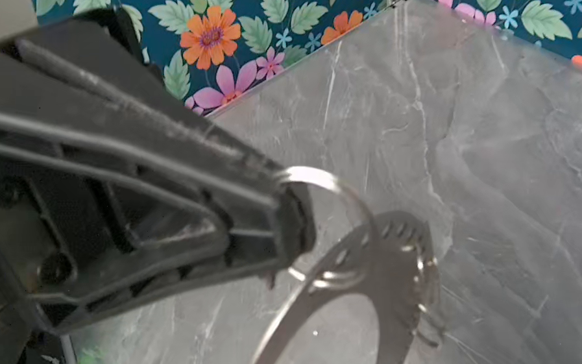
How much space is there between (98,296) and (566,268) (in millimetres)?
460

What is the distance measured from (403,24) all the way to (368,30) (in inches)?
2.29

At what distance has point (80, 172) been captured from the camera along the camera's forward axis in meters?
0.08

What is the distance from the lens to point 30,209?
101 mm

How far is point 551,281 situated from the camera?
1.407ft

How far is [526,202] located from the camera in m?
0.49

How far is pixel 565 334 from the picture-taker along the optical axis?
397 millimetres

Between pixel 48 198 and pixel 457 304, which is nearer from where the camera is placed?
pixel 48 198

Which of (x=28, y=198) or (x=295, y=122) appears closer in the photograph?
(x=28, y=198)

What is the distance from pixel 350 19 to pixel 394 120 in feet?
1.05

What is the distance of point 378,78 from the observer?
0.67 meters

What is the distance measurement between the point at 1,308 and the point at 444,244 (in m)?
0.43

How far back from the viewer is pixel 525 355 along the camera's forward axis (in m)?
0.39

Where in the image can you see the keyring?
(396, 339)

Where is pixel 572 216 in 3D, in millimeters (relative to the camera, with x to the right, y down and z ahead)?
(293, 34, 469)

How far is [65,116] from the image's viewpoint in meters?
0.08

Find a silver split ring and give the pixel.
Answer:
[337, 189]

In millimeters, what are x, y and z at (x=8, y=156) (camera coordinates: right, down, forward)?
(-55, -5, 83)

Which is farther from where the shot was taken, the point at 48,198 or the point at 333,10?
the point at 333,10
